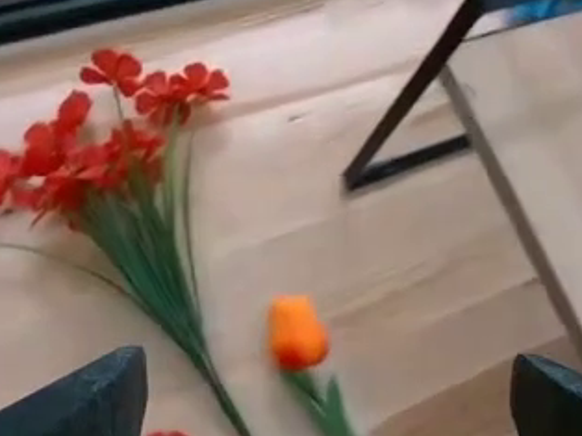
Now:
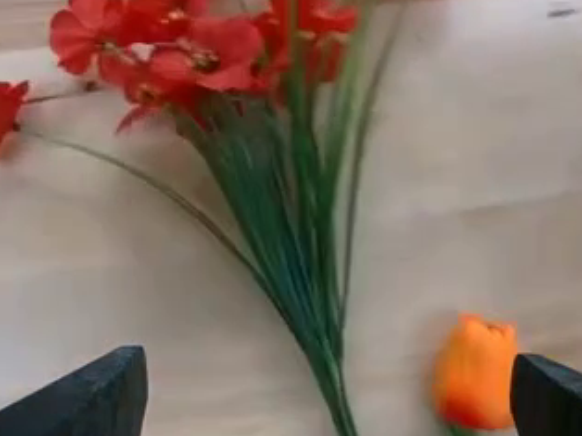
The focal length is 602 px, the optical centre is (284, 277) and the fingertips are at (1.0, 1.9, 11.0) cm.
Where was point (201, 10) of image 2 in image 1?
[70, 148]
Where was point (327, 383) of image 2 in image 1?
[202, 368]
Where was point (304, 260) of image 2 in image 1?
[167, 288]
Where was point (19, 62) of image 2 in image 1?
out of view
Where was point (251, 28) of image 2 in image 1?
[101, 150]
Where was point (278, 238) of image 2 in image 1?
[147, 277]
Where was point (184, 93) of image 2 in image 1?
[68, 195]
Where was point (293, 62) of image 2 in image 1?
[133, 165]
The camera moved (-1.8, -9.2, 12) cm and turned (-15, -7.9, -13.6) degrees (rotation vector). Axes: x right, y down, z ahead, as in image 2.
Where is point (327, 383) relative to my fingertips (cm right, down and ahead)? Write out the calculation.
Same point in image 1: (202, 368)
Lens distortion: small
Without the rotation = (202, 368) rotated by (15, 7.9, 13.6) degrees = (285, 199)
Disparity in y = 199 - 383 = -184 px
Pixels from centre = 199 - 277 = -78 px
Depth = (focal length * move down - pixels from centre * move ahead) / disparity = (602 * (-9.2) - (-78) * 12) / (-184) = (-5538.4 - (-936)) / (-184) = -4602.4 / (-184) = 25.0 cm
Right of the camera = (x - centre x) * depth / focal length = (327 - 284) * 25.0 / 602 = 1.8 cm
Down from the camera = (y - centre y) * depth / focal length = (383 - 277) * 25.0 / 602 = 4.4 cm
From the fingertips = (right, down, depth) - fingertips = (1.8, 4.4, 25.0) - (1.0, 1.9, 11.0) = (0.8, 2.5, 14.0) cm
Is that point where the fingertips would close? no
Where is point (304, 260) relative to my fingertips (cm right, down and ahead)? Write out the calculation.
Same point in image 1: (167, 288)
Lens distortion: small
Without the rotation = (167, 288) rotated by (15, 7.9, 13.6) degrees = (268, 111)
Disparity in y = 111 - 260 = -149 px
Pixels from centre = 111 - 277 = -166 px
Depth = (focal length * move down - pixels from centre * move ahead) / disparity = (602 * (-9.2) - (-166) * 12) / (-149) = (-5538.4 - (-1992)) / (-149) = -3546.4 / (-149) = 23.8 cm
Right of the camera = (x - centre x) * depth / focal length = (304 - 284) * 23.8 / 602 = 0.8 cm
Down from the camera = (y - centre y) * depth / focal length = (260 - 277) * 23.8 / 602 = -0.7 cm
From the fingertips = (right, down, depth) - fingertips = (0.8, -0.7, 23.8) - (1.0, 1.9, 11.0) = (-0.2, -2.6, 12.8) cm
Is that point where the fingertips would close? no
